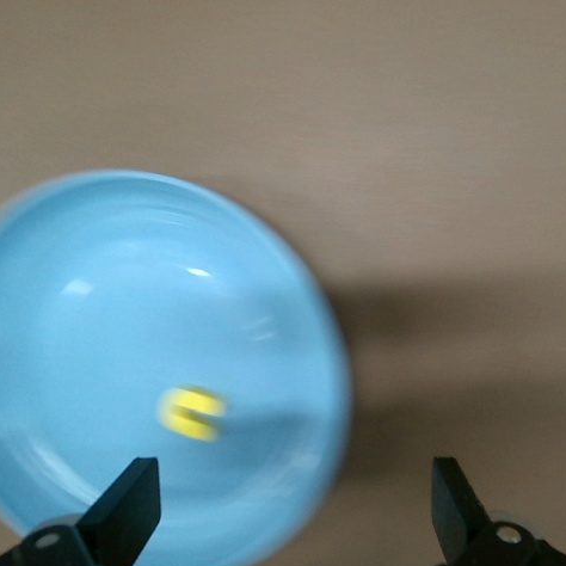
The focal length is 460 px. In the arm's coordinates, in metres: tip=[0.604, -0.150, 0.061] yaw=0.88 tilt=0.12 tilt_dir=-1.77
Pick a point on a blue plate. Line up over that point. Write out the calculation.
Blue plate: pixel (116, 295)
Where the gripper would land: (315, 411)
Gap right in the image ≈ -0.099 m
Gap up in the image ≈ 0.053 m
Image right, in the arm's axes = (cos(yaw), sin(yaw)) = (cos(0.88), sin(0.88)) = (0.637, 0.771)
Image up, in the arm's axes = (-sin(yaw), cos(yaw)) = (-0.771, 0.637)
Move = gap right × image right + gap up × image up = -0.099 × (0.637, 0.771) + 0.053 × (-0.771, 0.637) = (-0.104, -0.043) m
Goal = tip + move = (0.604, -0.150) + (-0.104, -0.043) = (0.500, -0.193) m
Distance to move = √((-0.104)² + (-0.043)²) = 0.113 m
Lined up before the move (within 0.02 m)? 0.113 ≥ 0.02, so no
